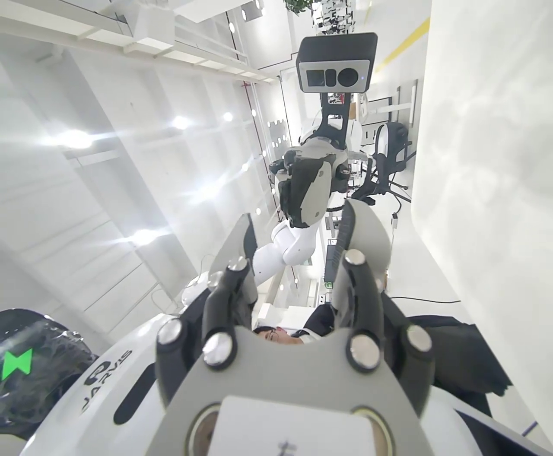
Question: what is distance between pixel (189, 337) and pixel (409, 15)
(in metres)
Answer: Looks like 3.44 m.

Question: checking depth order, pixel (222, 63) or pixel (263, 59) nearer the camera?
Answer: Pixel (222, 63) is the nearer one.

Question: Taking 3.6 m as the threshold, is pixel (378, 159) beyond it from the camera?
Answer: nope

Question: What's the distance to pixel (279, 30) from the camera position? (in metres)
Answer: Depth: 5.38 m.

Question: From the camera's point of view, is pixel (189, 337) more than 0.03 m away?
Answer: yep

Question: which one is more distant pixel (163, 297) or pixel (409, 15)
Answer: Pixel (163, 297) is the more distant one.

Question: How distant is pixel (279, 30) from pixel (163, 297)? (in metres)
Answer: About 7.69 m.

